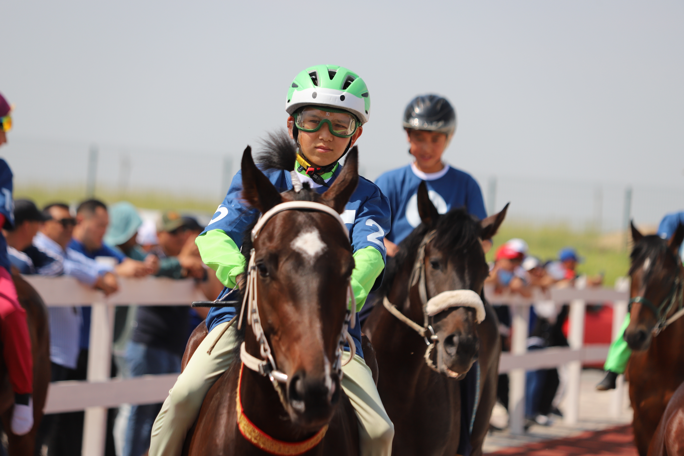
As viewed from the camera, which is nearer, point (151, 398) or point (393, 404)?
point (393, 404)

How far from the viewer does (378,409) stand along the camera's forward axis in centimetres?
561

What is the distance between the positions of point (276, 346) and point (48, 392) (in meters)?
6.35

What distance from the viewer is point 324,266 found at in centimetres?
421

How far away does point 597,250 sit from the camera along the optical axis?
4816 cm

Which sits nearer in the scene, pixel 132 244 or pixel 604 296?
pixel 132 244

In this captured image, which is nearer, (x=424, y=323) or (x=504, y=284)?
(x=424, y=323)

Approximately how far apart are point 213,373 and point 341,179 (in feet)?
3.62

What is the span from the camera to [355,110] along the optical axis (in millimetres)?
6625

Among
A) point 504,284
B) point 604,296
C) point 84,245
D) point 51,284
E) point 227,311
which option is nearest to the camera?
point 227,311

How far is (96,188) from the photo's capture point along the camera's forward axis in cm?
3575

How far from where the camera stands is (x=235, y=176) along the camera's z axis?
5977 mm

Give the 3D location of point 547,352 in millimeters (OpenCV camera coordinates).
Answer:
(2797, 1694, 18766)

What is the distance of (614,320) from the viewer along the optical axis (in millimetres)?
22375

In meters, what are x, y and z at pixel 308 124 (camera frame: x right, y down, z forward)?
(-0.16, -0.49, 6.57)

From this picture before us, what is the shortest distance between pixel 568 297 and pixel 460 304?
12143 millimetres

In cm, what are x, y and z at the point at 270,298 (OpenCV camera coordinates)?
(-22, 22, 434)

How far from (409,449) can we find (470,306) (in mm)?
1011

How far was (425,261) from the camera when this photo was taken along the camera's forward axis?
28.4 feet

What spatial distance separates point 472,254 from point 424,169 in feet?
8.31

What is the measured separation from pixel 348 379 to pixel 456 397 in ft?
11.1

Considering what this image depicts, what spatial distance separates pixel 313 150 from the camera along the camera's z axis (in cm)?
647

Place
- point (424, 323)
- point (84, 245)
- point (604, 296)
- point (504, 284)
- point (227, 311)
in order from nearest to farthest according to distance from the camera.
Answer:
point (227, 311) → point (424, 323) → point (84, 245) → point (504, 284) → point (604, 296)
